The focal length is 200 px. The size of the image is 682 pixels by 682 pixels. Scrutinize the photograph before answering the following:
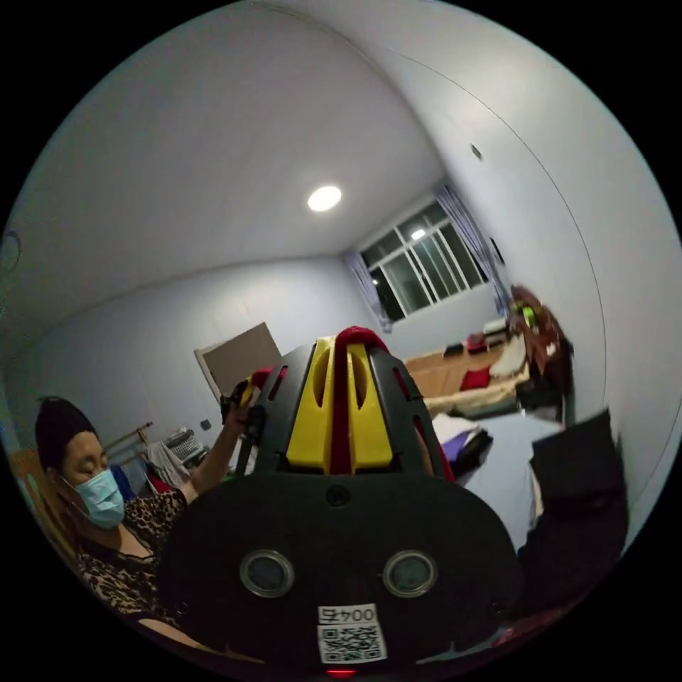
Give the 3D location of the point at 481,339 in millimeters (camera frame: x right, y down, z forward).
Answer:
(1554, -82, 1841)

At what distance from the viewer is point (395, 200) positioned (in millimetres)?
2520

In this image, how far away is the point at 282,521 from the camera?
0.04m

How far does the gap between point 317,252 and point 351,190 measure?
142.5 centimetres

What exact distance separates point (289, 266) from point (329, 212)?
108.5 cm

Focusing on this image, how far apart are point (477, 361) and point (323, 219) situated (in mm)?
2606

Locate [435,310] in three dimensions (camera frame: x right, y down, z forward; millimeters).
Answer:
(1605, -607, 3046)

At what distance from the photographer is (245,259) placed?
8.255 ft

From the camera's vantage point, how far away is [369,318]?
3.81 metres

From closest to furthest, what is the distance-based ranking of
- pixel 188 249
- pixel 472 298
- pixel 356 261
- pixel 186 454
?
pixel 186 454, pixel 188 249, pixel 472 298, pixel 356 261

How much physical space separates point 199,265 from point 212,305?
1.916 feet

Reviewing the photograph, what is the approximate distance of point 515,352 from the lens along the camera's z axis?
1.32 meters

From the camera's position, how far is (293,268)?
120.31 inches

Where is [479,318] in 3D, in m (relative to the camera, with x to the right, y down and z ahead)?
(2.152, -0.430, 2.585)

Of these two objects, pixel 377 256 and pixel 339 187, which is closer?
pixel 339 187

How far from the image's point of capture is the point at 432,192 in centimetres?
239.2

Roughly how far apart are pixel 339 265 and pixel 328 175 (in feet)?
6.91

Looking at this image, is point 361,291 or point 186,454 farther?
point 361,291

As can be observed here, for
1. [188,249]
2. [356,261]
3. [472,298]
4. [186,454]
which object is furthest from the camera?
[356,261]

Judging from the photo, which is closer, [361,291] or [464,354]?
[464,354]

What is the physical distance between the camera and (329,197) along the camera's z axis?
80.31 inches

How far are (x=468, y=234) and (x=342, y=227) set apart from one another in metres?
1.94

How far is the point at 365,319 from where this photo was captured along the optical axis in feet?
12.25
